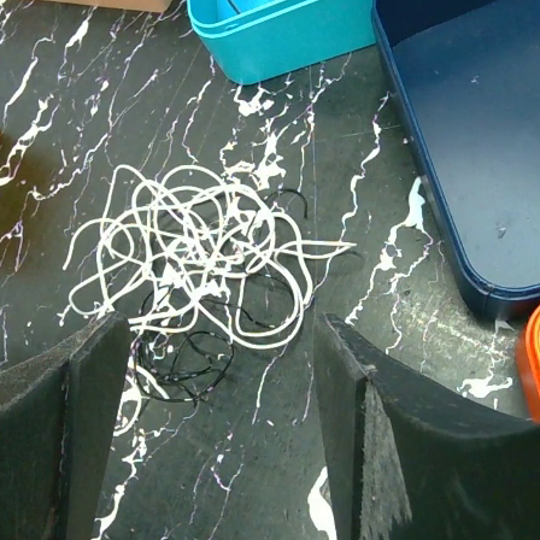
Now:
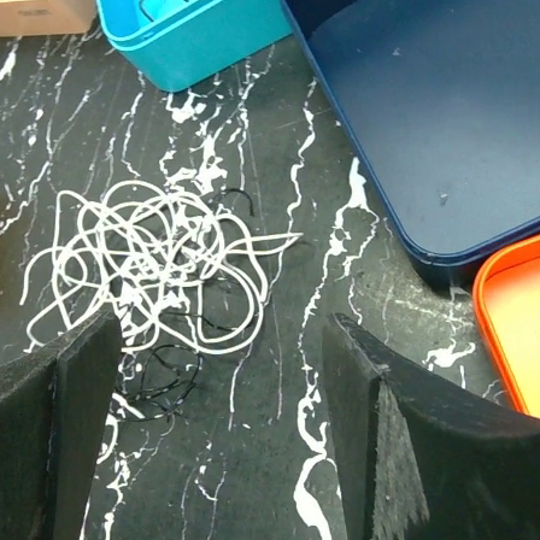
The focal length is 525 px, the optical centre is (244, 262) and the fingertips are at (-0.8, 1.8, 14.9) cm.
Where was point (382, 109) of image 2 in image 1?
[455, 134]
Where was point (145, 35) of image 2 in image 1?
[229, 25]
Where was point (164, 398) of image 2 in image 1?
[192, 383]
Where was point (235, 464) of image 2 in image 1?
[253, 458]
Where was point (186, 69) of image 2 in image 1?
[260, 64]
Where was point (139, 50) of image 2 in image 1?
[220, 38]
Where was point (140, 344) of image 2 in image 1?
[175, 326]
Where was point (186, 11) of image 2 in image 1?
[274, 8]
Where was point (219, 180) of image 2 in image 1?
[277, 178]
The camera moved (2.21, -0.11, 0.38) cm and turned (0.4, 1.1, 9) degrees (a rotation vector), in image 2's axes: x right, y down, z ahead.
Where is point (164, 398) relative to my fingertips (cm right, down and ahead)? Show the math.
Match in image 1: (192, 383)
Lens distortion: small
Without the rotation = (192, 383) rotated by (-0.4, -1.1, -9) degrees = (202, 395)
Disparity in x = 202 − 164 = 38 px
Pixels from centre = 202 − 244 = -42 px
Depth = (focal length × move right − pixels from centre × move ahead) ÷ disparity = (525 × 2.21 − (-42) × 0.38) ÷ 38 = (1160.25 − (-15.96)) ÷ 38 = 1176.21 ÷ 38 = 31.0 cm
Right of the camera = (x − centre x) × depth ÷ focal length = (164 − 244) × 31.0 ÷ 525 = -4.7 cm
Down from the camera = (y − centre y) × depth ÷ focal length = (398 − 262) × 31.0 ÷ 525 = 8.0 cm
Offset = (right, down, depth) − fingertips = (-4.7, 8.0, 31.0) − (-0.8, 1.8, 14.9) = (-3.9, 6.2, 16.1) cm
Between the fingers? no
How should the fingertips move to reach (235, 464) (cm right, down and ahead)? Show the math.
Match in image 1: (253, 458)
Lens distortion: small
Without the rotation = (253, 458) rotated by (-0.4, -1.1, -9) degrees = (274, 459)
Disparity in x = 274 − 235 = 39 px
Pixels from centre = 274 − 244 = 30 px
Depth = (focal length × move right − pixels from centre × move ahead) ÷ disparity = (525 × 2.21 − 30 × 0.38) ÷ 39 = (1160.25 − 11.4) ÷ 39 = 1148.85 ÷ 39 = 29.5 cm
Right of the camera = (x − centre x) × depth ÷ focal length = (235 − 244) × 29.5 ÷ 525 = -0.5 cm
Down from the camera = (y − centre y) × depth ÷ focal length = (464 − 262) × 29.5 ÷ 525 = 11.4 cm
Offset = (right, down, depth) − fingertips = (-0.5, 11.4, 29.5) − (-0.8, 1.8, 14.9) = (0.3, 9.6, 14.6) cm
Between the fingers? no
